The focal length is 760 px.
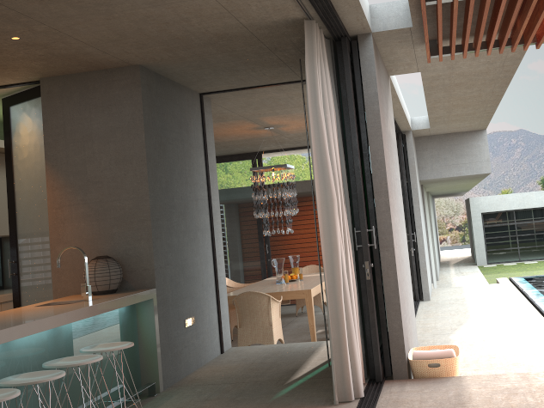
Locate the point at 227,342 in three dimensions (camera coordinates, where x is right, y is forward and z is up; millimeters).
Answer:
(-508, 8901, -1581)

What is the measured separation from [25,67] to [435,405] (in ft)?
14.6

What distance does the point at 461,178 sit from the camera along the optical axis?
16872 mm

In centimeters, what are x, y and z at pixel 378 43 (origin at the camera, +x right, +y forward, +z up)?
(99, 696, 150)

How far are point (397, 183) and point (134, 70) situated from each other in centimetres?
294

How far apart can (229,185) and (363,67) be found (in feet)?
32.2

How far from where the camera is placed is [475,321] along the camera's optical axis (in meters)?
11.3

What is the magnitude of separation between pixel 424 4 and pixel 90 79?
11.2 ft

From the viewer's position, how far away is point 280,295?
10.4 meters

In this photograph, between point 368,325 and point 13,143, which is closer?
point 368,325

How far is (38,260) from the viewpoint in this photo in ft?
25.0

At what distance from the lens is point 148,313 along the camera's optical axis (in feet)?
22.5

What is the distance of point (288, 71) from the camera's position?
7.91 metres

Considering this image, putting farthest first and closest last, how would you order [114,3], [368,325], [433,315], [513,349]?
[433,315] → [513,349] → [368,325] → [114,3]

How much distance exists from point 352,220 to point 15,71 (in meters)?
3.31

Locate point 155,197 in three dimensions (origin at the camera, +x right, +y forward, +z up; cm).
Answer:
(-108, 710, 7)

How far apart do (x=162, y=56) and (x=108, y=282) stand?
2.04 m

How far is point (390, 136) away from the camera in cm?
764

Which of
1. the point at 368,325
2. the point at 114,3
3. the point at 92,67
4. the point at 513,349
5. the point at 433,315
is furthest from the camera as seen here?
the point at 433,315

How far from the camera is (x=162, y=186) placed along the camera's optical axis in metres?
7.32

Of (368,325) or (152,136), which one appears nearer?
(368,325)

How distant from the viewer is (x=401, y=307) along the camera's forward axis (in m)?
6.58

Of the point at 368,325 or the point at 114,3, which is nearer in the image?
the point at 114,3
